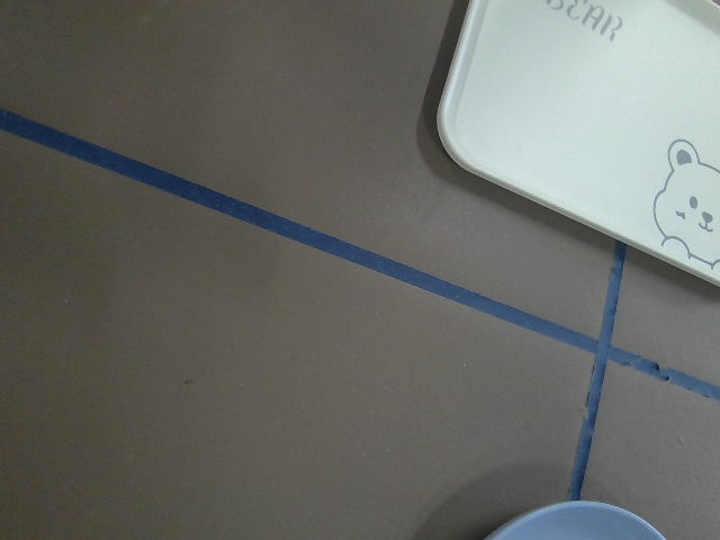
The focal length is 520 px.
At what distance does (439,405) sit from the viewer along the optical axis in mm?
306

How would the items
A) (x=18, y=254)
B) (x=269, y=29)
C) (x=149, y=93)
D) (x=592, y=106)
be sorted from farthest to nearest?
(x=592, y=106), (x=269, y=29), (x=149, y=93), (x=18, y=254)

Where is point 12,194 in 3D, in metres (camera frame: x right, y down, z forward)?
(-0.166, -0.038, 0.250)

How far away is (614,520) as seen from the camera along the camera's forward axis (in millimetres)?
311

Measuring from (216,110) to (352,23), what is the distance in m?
0.101

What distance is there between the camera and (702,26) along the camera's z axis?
40.7cm

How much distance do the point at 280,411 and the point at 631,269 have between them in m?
0.258

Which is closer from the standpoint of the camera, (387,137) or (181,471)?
(181,471)

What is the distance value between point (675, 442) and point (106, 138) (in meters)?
0.403

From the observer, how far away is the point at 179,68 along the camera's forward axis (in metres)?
0.281

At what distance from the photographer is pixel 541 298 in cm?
33.6

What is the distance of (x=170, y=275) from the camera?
0.873ft

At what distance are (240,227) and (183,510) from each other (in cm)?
14.4

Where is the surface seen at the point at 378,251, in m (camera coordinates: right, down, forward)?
(0.010, -0.013, 0.304)

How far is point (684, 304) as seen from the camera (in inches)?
14.80

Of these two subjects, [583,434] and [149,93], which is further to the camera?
[583,434]

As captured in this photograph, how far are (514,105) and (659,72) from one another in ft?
0.443

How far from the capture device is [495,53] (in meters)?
0.342

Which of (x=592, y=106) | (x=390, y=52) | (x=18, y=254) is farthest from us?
(x=592, y=106)

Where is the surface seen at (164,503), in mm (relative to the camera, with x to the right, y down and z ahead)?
(-95, 112, 254)

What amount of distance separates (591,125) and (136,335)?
317mm

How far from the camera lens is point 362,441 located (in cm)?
28.8

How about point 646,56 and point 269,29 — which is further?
point 646,56
